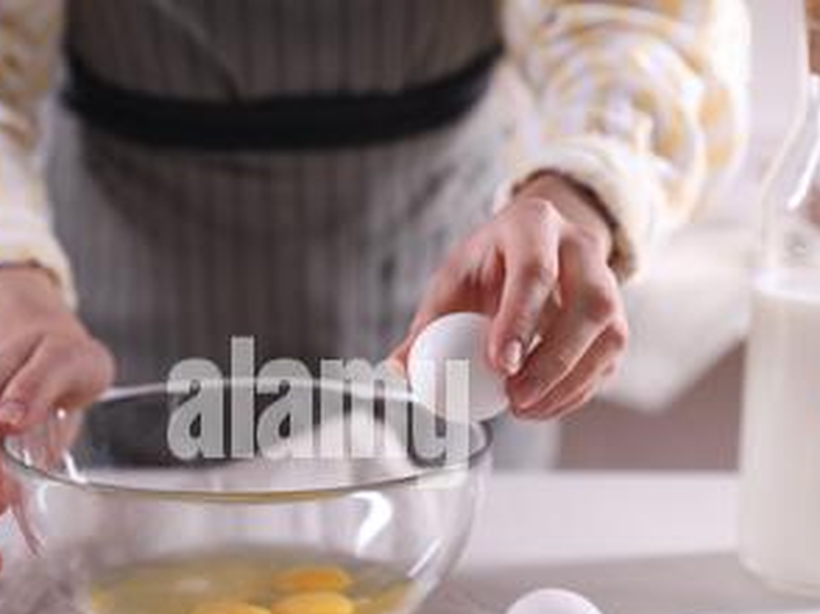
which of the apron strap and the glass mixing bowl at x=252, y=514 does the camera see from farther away the apron strap
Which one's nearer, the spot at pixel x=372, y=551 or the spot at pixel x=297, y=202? the spot at pixel x=372, y=551
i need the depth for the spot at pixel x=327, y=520 1.33 m
